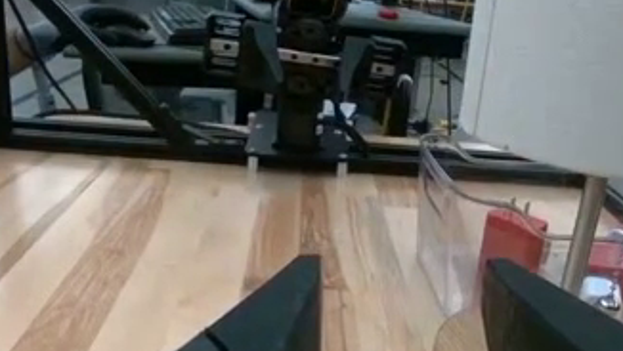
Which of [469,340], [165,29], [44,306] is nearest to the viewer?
[469,340]

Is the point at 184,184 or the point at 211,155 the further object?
the point at 211,155

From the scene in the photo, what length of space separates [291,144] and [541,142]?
512 millimetres

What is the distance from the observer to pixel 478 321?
1.321 feet

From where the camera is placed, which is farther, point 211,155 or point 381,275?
point 211,155

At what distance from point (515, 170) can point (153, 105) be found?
17.92 inches

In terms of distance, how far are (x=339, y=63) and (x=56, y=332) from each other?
1.067 feet

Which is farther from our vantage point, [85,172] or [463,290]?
[85,172]

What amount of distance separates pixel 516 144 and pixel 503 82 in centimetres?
2.9

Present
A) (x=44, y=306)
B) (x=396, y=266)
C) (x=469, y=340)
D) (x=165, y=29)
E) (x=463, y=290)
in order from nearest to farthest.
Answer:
(x=469, y=340) → (x=44, y=306) → (x=463, y=290) → (x=396, y=266) → (x=165, y=29)

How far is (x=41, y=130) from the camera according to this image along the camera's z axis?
31.16 inches

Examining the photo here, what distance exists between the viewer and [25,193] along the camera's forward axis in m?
0.63

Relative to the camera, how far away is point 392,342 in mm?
433

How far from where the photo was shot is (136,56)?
1.09 metres

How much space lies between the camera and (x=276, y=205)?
2.148 ft

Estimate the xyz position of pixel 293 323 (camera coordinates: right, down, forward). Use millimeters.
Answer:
(-2, 18, 77)

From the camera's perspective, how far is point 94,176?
69.5 cm

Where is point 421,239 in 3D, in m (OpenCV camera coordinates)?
(0.100, 0.058, 0.554)

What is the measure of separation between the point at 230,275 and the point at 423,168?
0.19 meters

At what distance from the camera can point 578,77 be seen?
254mm

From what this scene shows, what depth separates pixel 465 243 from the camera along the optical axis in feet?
1.66

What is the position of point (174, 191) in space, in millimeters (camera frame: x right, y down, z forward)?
(-144, 17, 669)

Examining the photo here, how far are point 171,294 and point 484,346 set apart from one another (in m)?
0.23
